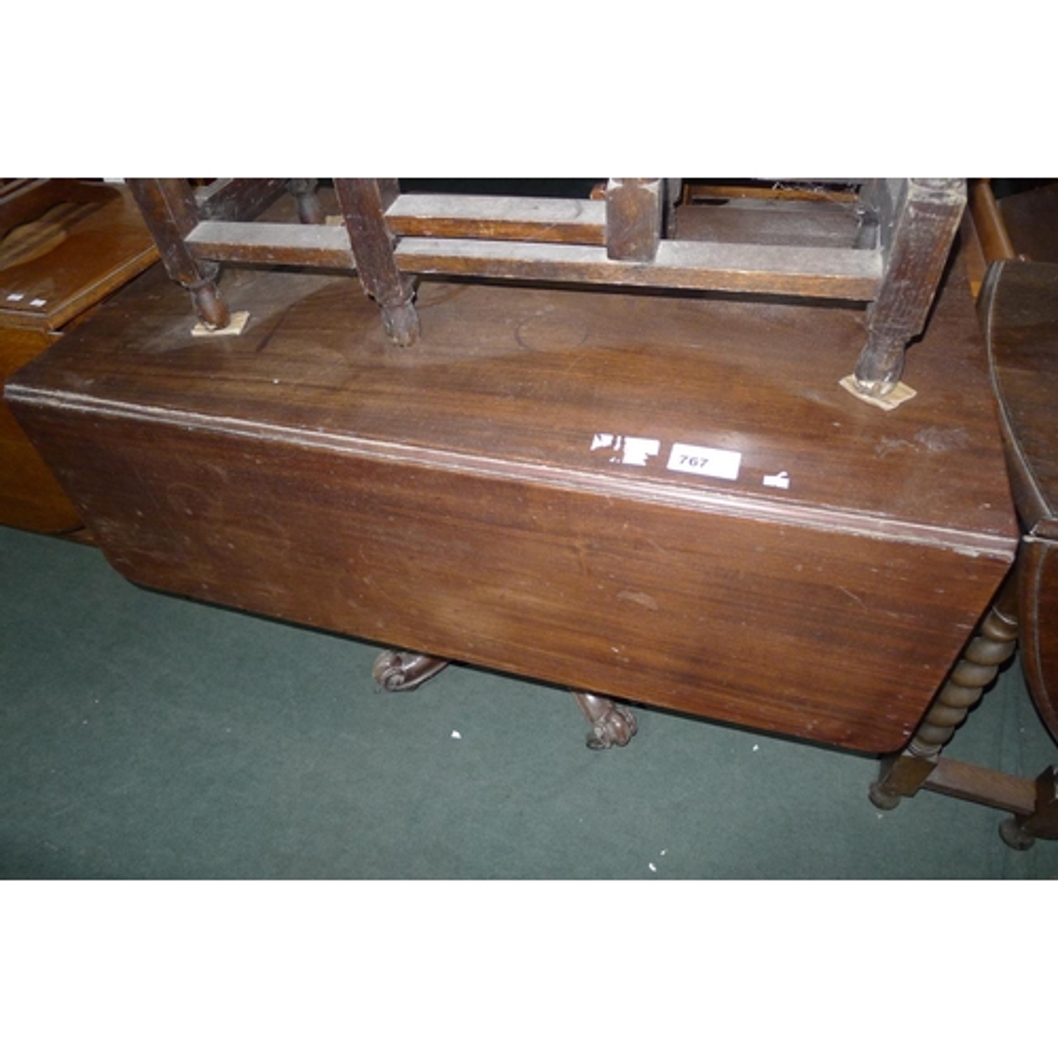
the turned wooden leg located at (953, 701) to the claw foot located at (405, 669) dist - 31.0 in
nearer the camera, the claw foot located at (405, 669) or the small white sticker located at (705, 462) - the small white sticker
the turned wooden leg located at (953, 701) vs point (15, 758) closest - the turned wooden leg located at (953, 701)
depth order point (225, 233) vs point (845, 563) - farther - point (225, 233)
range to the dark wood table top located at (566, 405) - 43.7 in
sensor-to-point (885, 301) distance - 39.6 in
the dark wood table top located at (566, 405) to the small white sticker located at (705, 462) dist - 6.5 in
